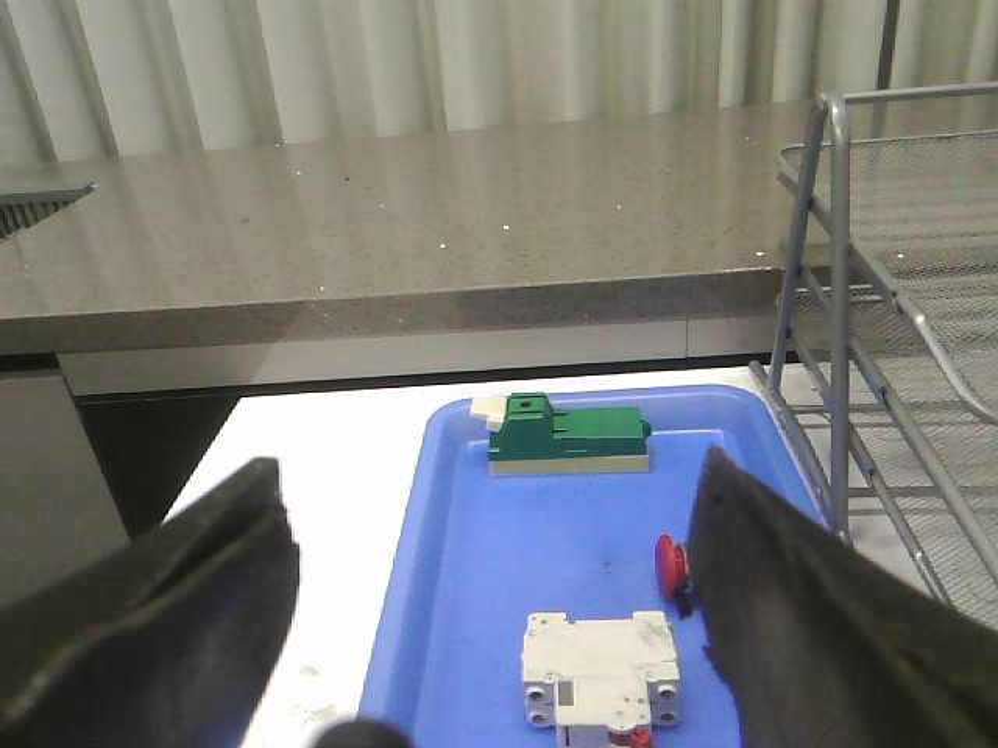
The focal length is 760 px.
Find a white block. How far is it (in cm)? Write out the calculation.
Location: (604, 667)
Edge pixels: (523, 681), (679, 678)
Span in pixels = √((679 - 523)² + (681 - 678)²) = 156 px
Physical span ≈ 7.5 cm
Distance from the camera = focal length · physical span / span in pixels = 760 · 7.5 / 156 = 36.5 cm
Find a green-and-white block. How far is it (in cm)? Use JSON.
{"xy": [569, 437], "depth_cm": 56.1}
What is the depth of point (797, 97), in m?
1.20
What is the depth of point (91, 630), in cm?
6.6
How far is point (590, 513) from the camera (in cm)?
53.2
